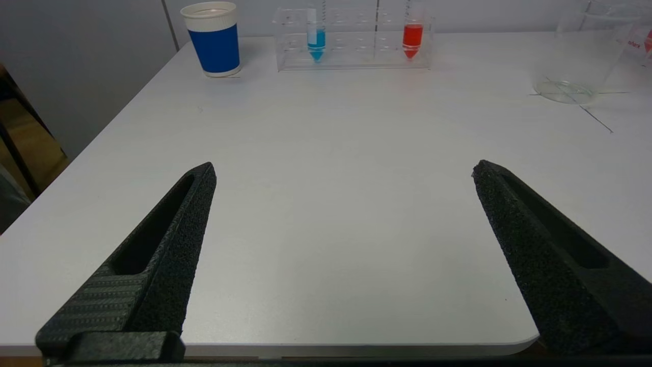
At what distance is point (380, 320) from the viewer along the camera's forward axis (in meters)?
0.22

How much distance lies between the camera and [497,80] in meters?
0.49

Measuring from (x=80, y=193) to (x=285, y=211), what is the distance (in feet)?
0.70

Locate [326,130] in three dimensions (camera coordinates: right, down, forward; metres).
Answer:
(0.004, -0.061, 0.398)

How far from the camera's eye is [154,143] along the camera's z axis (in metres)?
0.39

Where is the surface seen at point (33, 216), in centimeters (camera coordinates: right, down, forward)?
(-27.3, 3.4, 30.8)

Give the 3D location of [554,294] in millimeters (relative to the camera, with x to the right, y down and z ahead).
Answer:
(56, 27, 78)

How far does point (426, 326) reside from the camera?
0.22 metres

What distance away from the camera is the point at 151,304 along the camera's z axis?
0.235 ft

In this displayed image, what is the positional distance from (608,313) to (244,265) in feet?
0.76

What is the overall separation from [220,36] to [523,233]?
0.49 metres

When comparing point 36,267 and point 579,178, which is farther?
point 579,178

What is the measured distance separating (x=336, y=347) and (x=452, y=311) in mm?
84

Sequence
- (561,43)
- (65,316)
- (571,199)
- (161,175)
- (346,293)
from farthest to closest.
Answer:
1. (561,43)
2. (161,175)
3. (571,199)
4. (346,293)
5. (65,316)

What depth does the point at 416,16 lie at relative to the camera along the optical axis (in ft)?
2.10

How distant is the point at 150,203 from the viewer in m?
0.32

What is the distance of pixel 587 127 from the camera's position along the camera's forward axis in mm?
388

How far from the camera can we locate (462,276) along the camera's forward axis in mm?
247

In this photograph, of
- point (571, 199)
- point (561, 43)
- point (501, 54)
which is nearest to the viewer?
point (571, 199)

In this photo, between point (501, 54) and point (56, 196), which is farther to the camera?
point (501, 54)

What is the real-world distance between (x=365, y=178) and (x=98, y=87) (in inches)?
30.73

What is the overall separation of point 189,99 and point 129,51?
1.278 feet

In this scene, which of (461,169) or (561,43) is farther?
(561,43)
